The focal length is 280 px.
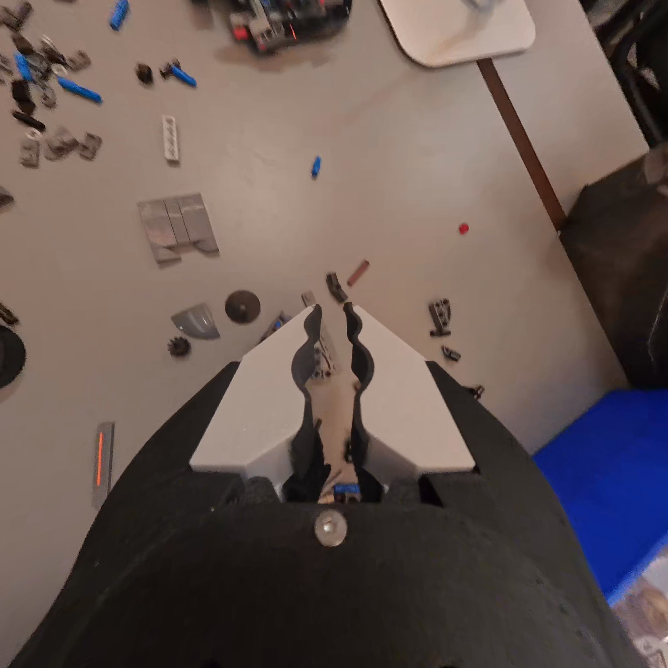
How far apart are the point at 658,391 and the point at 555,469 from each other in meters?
0.113

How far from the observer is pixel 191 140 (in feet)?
0.679

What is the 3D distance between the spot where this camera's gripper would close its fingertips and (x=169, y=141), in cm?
17.6

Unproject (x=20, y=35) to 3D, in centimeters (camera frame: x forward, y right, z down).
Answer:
(18.9, -21.2, -20.2)

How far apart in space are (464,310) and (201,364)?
0.211m

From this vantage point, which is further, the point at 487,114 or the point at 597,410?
the point at 487,114

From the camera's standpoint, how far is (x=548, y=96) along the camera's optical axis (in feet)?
0.957

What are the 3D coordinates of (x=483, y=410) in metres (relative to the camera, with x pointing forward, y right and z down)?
(0.077, 0.041, 0.021)

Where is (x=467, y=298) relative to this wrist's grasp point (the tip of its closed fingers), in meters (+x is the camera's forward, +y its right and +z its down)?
(0.090, 0.115, -0.016)

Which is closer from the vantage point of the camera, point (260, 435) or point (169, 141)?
point (260, 435)

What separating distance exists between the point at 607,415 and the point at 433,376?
255mm

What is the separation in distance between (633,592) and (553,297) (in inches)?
8.36

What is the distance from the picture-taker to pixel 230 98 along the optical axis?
0.713 feet

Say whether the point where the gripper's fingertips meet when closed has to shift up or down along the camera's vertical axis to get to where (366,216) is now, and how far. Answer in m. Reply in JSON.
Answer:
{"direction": "up", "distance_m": 0.082}

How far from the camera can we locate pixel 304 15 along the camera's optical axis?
22.4 centimetres

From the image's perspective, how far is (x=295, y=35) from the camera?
0.750ft

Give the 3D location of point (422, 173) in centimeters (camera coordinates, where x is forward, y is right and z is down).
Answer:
(24.8, 7.8, -14.2)

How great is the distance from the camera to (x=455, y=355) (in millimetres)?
223

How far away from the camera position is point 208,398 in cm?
7.9

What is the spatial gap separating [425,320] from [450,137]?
175 millimetres

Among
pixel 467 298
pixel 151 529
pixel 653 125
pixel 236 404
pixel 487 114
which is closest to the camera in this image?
pixel 151 529

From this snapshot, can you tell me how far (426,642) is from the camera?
0.125ft

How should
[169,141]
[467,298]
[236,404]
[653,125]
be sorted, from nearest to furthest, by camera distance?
[236,404], [169,141], [467,298], [653,125]

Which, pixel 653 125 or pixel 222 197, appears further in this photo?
pixel 653 125

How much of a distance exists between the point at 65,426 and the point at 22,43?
249 millimetres

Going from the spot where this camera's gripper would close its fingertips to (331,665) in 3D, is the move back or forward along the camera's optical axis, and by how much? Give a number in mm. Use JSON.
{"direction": "back", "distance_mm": 116}

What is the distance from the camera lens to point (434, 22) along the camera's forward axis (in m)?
0.266
